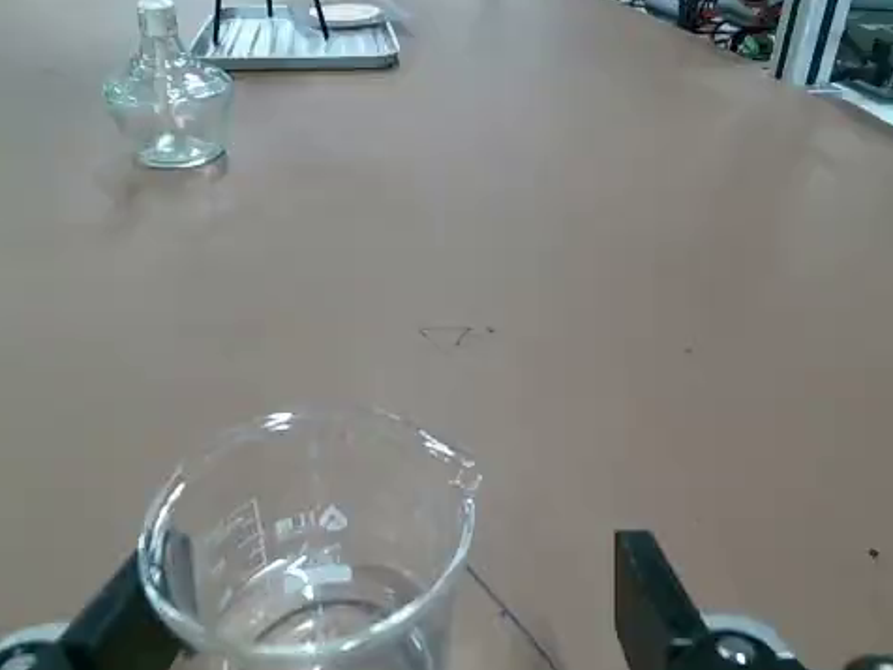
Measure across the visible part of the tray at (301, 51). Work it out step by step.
True size ≈ 20.5 cm
Opposite edges: (196, 38), (394, 38)
Size in the image = 394 - 196 = 198 px
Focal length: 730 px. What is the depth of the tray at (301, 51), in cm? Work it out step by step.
Depth = focal length * true size / size in the image = 730 * 20.5 / 198 = 75.6 cm
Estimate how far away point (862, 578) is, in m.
0.205
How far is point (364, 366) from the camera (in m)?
0.286
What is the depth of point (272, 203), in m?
0.416
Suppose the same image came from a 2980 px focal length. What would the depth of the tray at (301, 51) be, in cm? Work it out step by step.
Depth = focal length * true size / size in the image = 2980 * 20.5 / 198 = 308.5 cm
